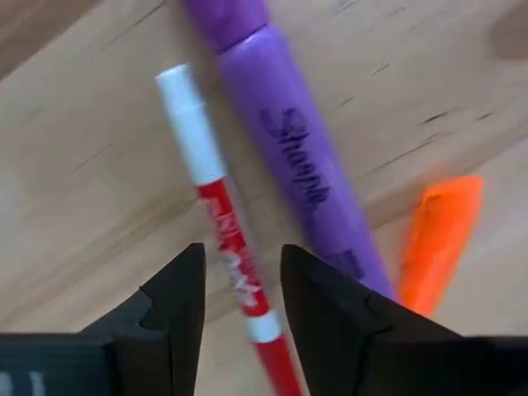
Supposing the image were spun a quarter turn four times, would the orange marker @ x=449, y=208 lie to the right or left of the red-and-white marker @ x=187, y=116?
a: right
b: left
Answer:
a
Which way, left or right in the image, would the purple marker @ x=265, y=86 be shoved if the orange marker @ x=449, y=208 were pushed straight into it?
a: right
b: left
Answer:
b
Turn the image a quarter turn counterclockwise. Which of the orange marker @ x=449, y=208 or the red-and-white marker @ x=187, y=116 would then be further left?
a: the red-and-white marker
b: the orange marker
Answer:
a
